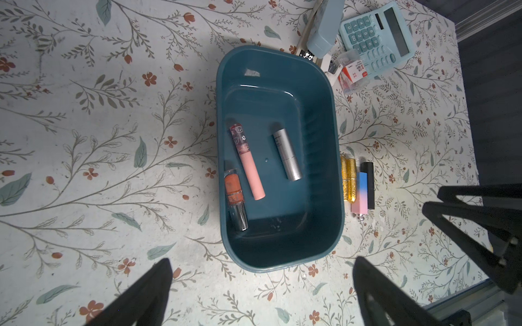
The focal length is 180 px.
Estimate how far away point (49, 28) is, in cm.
20.1
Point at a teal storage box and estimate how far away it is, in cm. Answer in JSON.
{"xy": [274, 90], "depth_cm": 29.2}
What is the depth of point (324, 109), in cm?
26.6
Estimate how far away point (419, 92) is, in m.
0.46
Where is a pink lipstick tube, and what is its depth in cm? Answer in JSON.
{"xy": [236, 129], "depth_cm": 24.7}
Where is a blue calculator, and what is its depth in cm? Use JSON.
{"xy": [376, 33], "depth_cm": 38.2}
